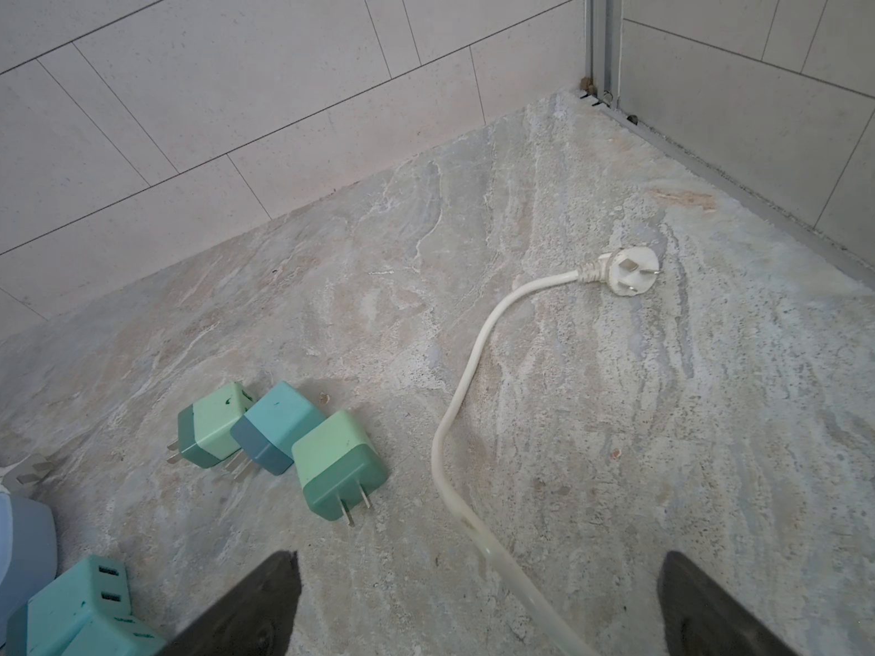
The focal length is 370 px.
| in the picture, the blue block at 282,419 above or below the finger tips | above |
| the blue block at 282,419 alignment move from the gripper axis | left by 11.7 cm / down by 5.3 cm |
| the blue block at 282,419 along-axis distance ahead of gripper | 14.0 cm |
